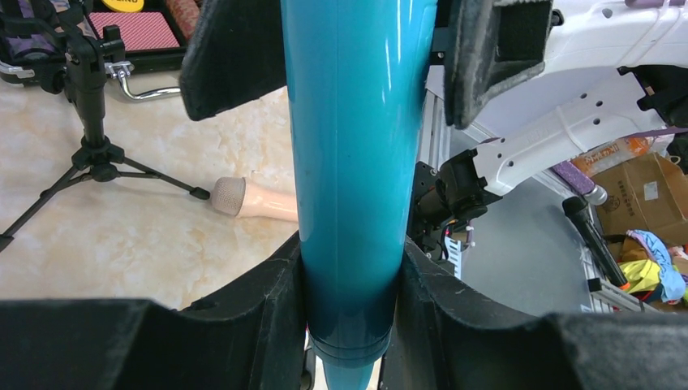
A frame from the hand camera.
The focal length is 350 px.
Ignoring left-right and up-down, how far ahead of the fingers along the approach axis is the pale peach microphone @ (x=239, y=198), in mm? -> 179mm
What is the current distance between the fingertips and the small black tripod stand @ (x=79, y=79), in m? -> 0.24m
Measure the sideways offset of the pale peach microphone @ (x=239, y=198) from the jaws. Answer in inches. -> Left by 5in
